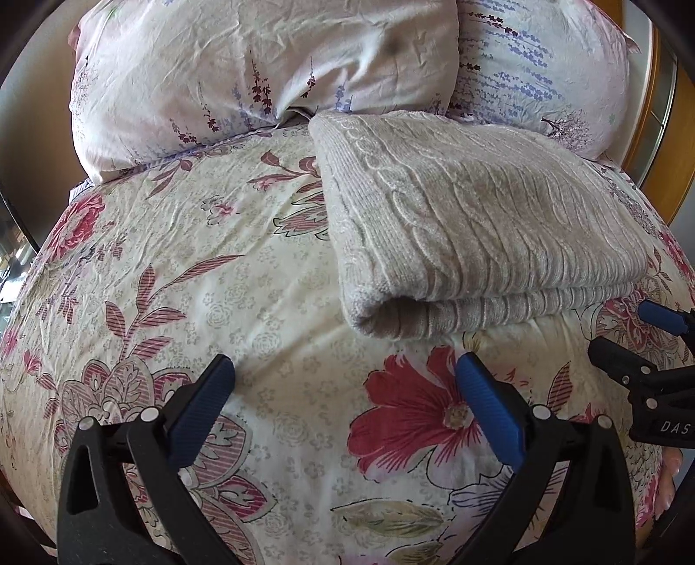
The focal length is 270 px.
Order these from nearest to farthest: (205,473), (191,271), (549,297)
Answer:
(205,473) < (549,297) < (191,271)

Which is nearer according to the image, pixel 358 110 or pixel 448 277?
pixel 448 277

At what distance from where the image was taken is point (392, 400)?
0.330 feet

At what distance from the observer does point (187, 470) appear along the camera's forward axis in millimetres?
77

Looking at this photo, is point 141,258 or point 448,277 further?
point 141,258

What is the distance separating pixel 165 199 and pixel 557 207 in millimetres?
310

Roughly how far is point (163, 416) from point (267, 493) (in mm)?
50

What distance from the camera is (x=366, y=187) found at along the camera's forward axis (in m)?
0.106

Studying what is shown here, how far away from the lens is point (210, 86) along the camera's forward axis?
0.608 feet

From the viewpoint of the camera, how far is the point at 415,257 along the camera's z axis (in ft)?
0.282

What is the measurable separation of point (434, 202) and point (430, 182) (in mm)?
11

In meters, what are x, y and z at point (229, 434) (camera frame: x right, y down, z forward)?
(-0.048, 0.062, 0.090)

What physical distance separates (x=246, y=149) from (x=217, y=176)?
0.050 metres

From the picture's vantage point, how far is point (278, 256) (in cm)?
14.6

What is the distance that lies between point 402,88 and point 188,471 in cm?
34.5

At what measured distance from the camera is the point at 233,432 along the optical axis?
0.091m

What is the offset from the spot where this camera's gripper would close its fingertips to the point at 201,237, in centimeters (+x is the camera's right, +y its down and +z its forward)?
(-9.8, -6.6, 3.1)

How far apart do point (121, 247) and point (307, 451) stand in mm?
214

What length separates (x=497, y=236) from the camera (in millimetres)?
95

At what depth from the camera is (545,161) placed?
5.69 inches

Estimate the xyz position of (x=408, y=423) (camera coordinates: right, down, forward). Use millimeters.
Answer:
(25, 56, 95)

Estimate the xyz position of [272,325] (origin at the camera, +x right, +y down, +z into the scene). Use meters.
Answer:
(-0.034, 0.019, 0.120)

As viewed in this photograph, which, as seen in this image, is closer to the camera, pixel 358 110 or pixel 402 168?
pixel 402 168

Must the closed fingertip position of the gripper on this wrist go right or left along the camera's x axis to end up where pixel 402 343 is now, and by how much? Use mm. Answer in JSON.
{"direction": "right", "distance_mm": 25}

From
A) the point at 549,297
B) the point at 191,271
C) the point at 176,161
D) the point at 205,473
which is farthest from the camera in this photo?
the point at 176,161

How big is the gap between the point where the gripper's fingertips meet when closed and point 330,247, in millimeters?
59

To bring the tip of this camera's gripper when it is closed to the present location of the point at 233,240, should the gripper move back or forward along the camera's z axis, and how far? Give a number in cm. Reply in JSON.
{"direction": "forward", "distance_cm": 2.6}
